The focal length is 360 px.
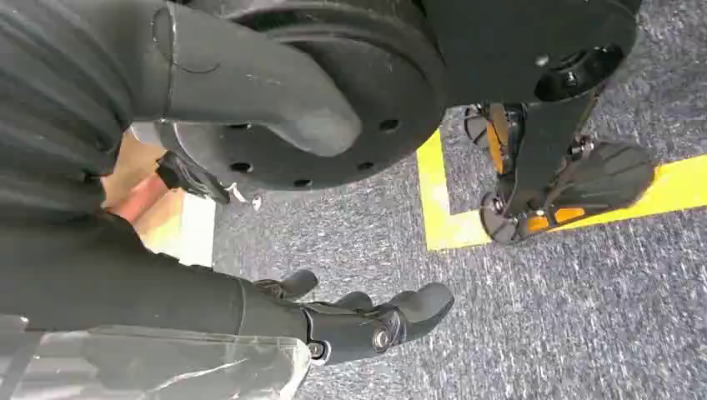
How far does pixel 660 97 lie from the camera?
1.431ft

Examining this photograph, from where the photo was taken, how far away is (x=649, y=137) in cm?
44.2

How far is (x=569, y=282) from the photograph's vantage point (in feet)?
1.585

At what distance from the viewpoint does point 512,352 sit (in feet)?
1.750

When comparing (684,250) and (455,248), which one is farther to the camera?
(455,248)

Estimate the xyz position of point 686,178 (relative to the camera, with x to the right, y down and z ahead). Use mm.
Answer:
(373, -27, 400)

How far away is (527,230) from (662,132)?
0.198m

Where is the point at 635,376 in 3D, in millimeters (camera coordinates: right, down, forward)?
(327, 202, 415)

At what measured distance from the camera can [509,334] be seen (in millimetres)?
540

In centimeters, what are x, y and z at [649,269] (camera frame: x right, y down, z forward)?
(34.6, 7.9, 41.8)

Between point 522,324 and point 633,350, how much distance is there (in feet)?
0.440

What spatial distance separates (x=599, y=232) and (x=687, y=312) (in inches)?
4.63

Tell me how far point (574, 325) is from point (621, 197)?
17.5 centimetres

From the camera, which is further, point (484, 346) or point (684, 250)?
point (484, 346)

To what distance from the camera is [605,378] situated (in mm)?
437

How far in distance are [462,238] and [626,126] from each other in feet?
0.917

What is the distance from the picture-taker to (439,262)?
65.7 centimetres

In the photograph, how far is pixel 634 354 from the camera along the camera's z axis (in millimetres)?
418

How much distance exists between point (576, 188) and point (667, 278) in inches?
5.50

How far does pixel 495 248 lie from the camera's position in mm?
573

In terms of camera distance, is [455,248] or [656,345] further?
[455,248]
